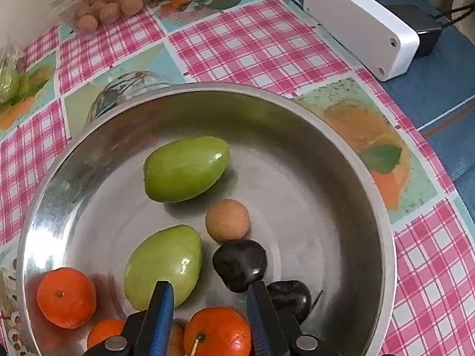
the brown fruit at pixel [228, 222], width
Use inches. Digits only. 1.0
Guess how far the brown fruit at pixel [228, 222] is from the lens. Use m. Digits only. 0.153
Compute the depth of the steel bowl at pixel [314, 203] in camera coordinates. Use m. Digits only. 0.162
